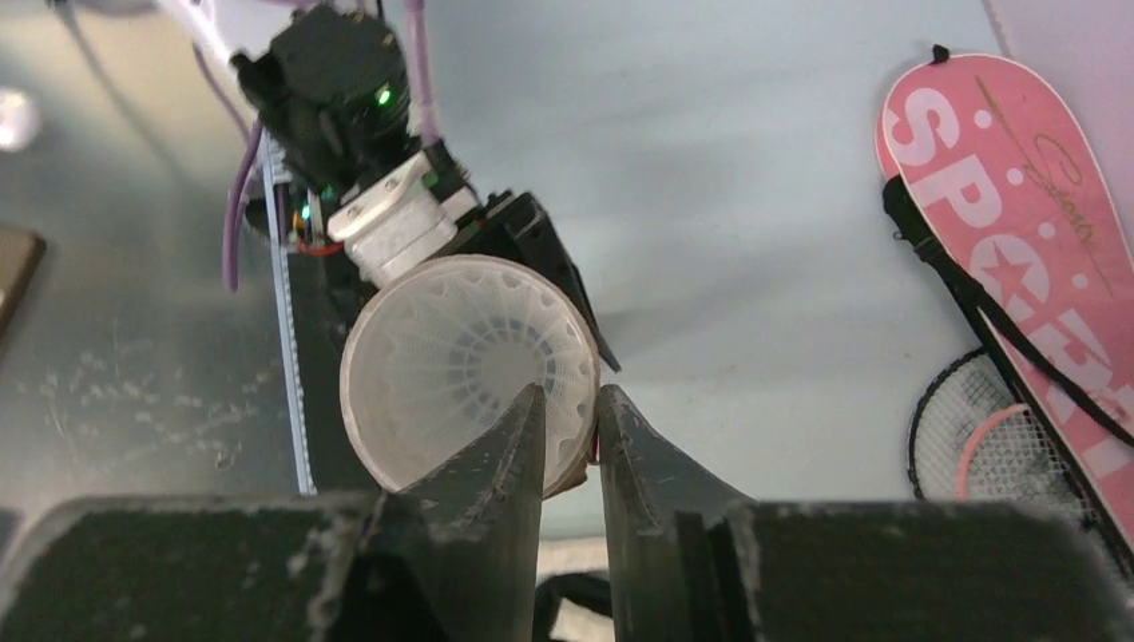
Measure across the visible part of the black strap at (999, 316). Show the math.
Actual size ≈ 30.1 cm
Opposite edges: (884, 189), (1092, 419)
Size in the image = sqrt((1092 - 884)^2 + (419 - 189)^2) = 310 px
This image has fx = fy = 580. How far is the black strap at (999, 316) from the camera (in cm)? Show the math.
Distance = focal length * actual size / size in the image = 580 * 30.1 / 310 = 56.3 cm
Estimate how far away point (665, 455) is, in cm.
9.4
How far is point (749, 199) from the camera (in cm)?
60.1
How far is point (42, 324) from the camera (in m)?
0.492
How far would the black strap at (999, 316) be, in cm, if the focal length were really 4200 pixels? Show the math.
Distance = focal length * actual size / size in the image = 4200 * 30.1 / 310 = 407.8 cm
